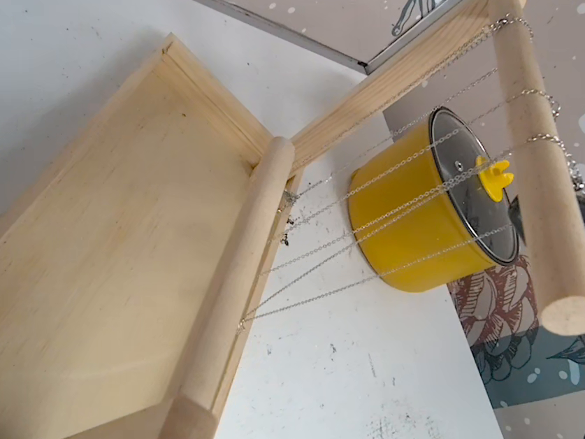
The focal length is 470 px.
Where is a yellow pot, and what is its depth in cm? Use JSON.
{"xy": [416, 218], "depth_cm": 45.9}
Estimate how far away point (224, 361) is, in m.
0.152
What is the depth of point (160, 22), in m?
0.417
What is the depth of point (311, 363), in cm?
39.7
